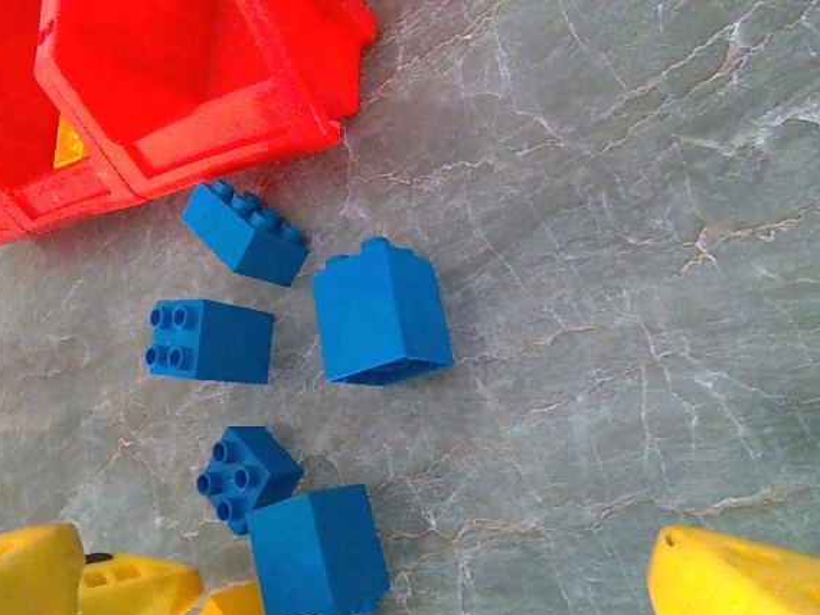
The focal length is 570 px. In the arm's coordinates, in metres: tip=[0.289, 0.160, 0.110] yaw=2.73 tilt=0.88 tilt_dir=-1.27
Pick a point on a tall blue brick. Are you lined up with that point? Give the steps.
Tall blue brick: at (205, 339)
Where the gripper would land, going straight down: (564, 501)
Gap right in the image ≈ -0.123 m
Gap up in the image ≈ 0.057 m
Image right, in the arm's axes = (cos(yaw), sin(yaw)) = (cos(2.73), sin(2.73)) = (-0.916, 0.400)
Image up, in the arm's axes = (-sin(yaw), cos(yaw)) = (-0.400, -0.916)
Move = gap right × image right + gap up × image up = -0.123 × (-0.916, 0.400) + 0.057 × (-0.400, -0.916) = (0.090, -0.101) m
Goal = tip + move = (0.289, 0.160) + (0.090, -0.101) = (0.379, 0.059) m
Length of the move = √(0.090² + (-0.101)²) = 0.135 m
Lined up (within 0.02 m)? 0.135 ≥ 0.02, so no
